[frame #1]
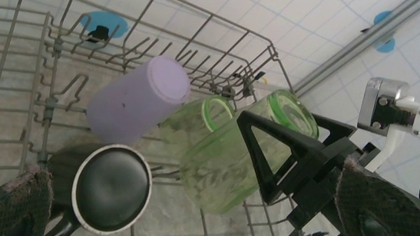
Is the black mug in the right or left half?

left

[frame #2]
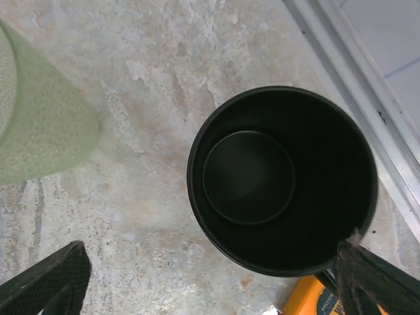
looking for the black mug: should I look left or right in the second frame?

right

